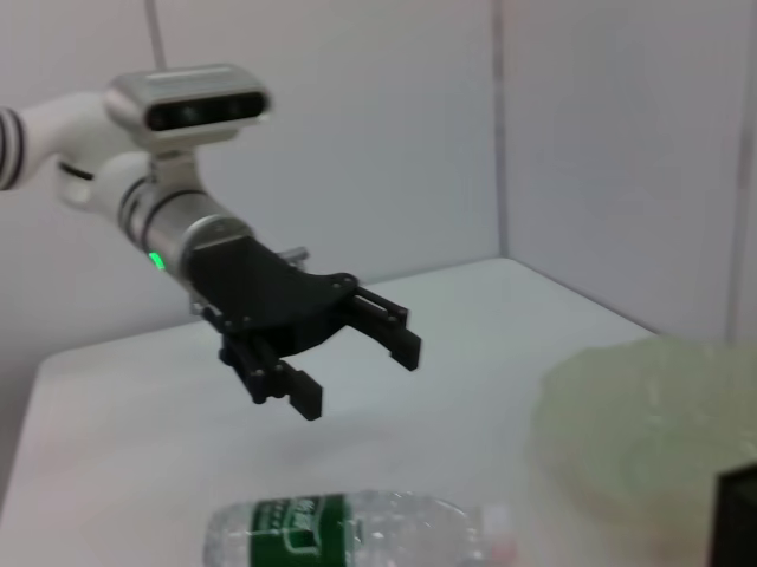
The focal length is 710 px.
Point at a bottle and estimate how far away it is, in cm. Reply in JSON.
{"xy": [343, 532], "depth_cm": 40.3}
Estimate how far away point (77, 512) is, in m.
0.539
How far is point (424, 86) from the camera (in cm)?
88.9
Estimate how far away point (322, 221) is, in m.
0.909
